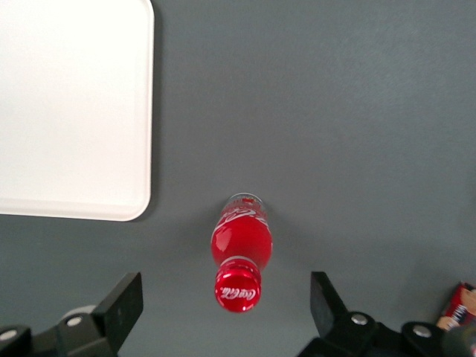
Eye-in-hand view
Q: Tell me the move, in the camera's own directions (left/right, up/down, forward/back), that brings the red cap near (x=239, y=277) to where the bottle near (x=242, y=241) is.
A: right 0.1 in, up 0.5 in, forward 1.6 in
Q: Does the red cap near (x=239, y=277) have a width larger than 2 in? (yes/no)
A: no
